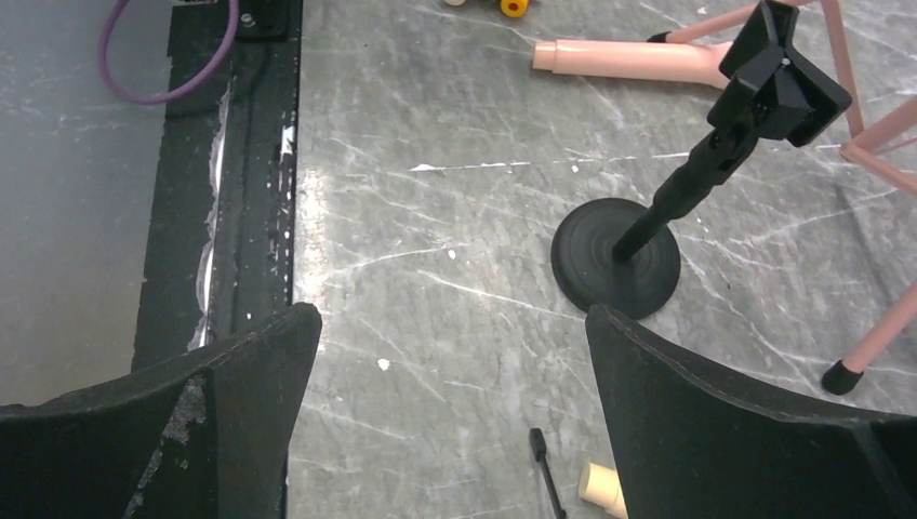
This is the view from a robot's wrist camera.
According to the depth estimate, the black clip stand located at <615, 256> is 389 millimeters from the camera.
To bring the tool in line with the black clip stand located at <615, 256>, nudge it right.
